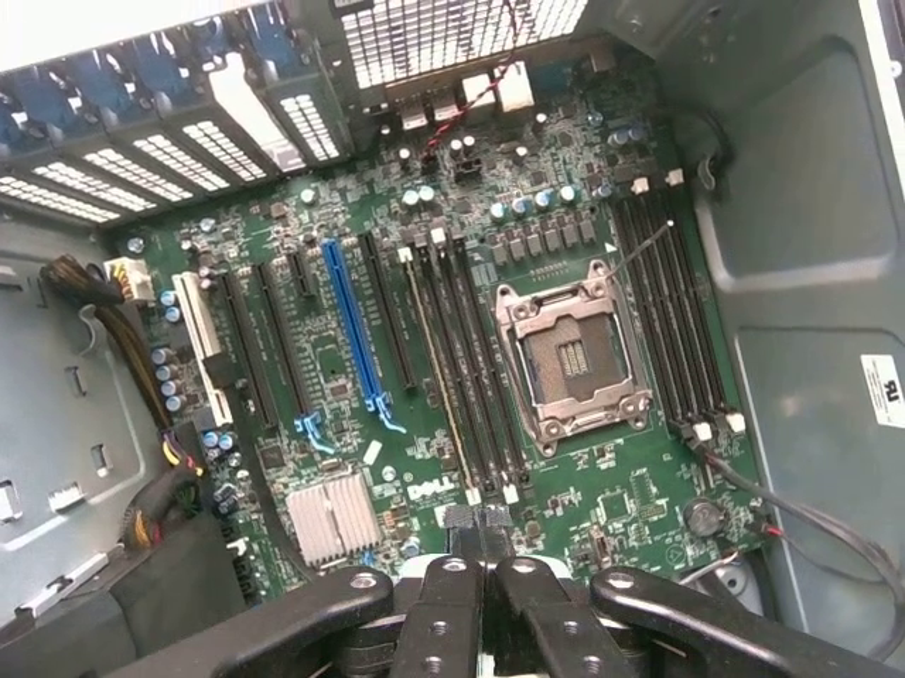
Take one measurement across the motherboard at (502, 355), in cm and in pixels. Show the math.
Real span ≈ 30.7 cm
Endpoints: (206, 450), (710, 290)
Span in the image = √((710 − 206)² + (450 − 290)²) = 529 px
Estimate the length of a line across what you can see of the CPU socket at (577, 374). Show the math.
Real span ≈ 8.5 cm
Endpoints: (553, 288), (593, 428)
Span in the image = √((593 − 553)² + (428 − 288)²) = 146 px
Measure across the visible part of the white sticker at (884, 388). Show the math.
Real span ≈ 3.0 cm
Endpoints: (875, 354), (895, 425)
Span in the image = √((895 − 875)² + (425 − 354)²) = 74 px
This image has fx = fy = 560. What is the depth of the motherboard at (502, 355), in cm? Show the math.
Depth = focal length × real span / span in the image = 560 × 30.7 / 529 = 32.5 cm
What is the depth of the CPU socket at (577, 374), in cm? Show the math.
Depth = focal length × real span / span in the image = 560 × 8.5 / 146 = 32.6 cm
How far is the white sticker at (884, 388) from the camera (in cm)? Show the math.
Depth = focal length × real span / span in the image = 560 × 3.0 / 74 = 22.7 cm
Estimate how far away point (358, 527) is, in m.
0.317
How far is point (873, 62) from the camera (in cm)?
17.7
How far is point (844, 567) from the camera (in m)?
0.276
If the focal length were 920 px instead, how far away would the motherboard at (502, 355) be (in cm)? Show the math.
Depth = focal length × real span / span in the image = 920 × 30.7 / 529 = 53.4 cm
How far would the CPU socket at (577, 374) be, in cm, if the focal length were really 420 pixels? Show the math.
Depth = focal length × real span / span in the image = 420 × 8.5 / 146 = 24.5 cm
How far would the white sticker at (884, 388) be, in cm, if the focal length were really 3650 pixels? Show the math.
Depth = focal length × real span / span in the image = 3650 × 3.0 / 74 = 148.0 cm
